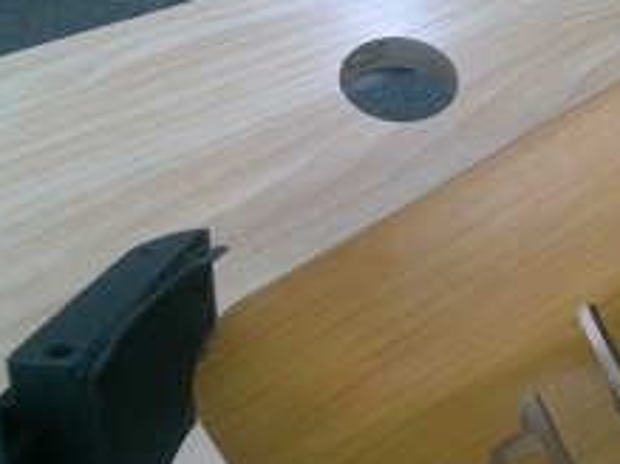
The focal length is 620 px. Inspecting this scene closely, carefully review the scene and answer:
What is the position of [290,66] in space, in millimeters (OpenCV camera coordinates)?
(-7, -70, 261)

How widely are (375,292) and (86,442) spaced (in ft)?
0.132

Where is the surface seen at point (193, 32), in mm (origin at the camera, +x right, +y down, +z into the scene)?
(-49, -87, 274)

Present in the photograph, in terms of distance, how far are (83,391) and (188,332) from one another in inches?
0.83

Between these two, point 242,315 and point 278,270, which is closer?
point 242,315

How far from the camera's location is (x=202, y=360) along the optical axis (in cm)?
8.8

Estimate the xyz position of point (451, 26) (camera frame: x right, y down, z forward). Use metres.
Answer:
(0.064, -0.093, 0.270)

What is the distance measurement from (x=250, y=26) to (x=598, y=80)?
153 millimetres

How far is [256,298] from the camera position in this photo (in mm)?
88

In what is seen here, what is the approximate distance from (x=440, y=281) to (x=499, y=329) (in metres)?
0.011

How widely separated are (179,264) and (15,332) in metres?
0.141

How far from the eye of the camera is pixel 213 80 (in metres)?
0.258

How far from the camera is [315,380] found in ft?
0.285

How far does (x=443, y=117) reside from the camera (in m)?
0.241

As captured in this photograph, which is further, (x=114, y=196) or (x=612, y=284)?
(x=114, y=196)

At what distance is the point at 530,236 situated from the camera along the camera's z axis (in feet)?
0.285

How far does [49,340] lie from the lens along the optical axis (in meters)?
0.070

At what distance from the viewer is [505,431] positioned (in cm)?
8.6

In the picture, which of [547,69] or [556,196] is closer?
[556,196]

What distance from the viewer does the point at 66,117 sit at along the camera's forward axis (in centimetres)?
25.1

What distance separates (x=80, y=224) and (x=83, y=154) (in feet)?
0.104
